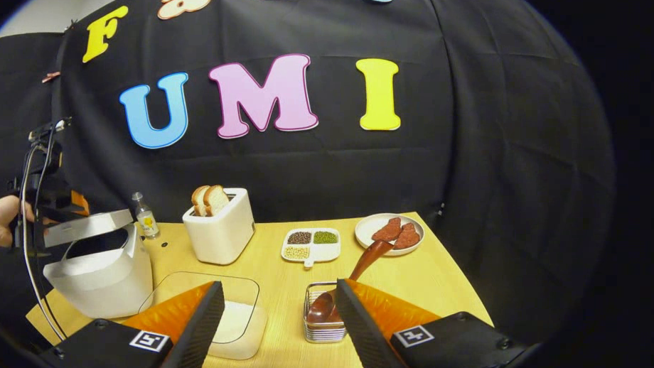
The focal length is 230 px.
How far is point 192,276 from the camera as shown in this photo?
0.410 m

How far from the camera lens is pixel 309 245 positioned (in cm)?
59.6

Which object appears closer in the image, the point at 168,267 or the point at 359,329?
the point at 359,329

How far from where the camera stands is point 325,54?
699 mm

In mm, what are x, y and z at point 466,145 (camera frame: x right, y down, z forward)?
(580, -167, 790)

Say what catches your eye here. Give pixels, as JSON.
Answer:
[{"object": "cooker lid", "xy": [87, 228]}]

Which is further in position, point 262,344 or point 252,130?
point 252,130

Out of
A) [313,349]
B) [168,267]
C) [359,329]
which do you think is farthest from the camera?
[168,267]

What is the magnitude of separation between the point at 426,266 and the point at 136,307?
0.668 meters

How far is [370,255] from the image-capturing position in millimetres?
328

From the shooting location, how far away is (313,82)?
0.725m

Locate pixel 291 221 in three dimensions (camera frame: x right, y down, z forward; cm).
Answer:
(-13.4, 16.5, 87.1)

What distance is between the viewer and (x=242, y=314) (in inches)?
13.93

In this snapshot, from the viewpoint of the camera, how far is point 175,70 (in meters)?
0.611

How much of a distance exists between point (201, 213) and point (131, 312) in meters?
0.346

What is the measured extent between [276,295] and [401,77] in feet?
2.980

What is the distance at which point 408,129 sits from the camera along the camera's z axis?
832 mm

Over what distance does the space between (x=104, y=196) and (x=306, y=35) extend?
3.895ft
